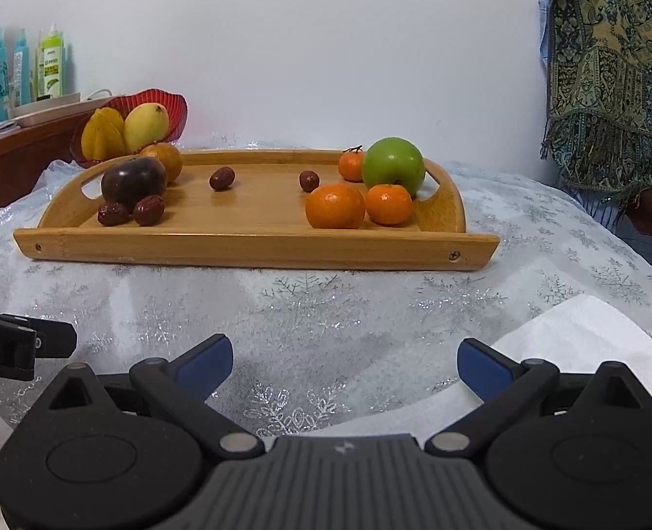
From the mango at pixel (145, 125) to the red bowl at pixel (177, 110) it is 9 cm.
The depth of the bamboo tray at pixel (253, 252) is 23 cm.
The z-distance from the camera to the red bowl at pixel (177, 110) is 53 cm.
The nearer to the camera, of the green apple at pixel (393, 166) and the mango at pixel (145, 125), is the green apple.
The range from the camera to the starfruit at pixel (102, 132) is 43 cm.
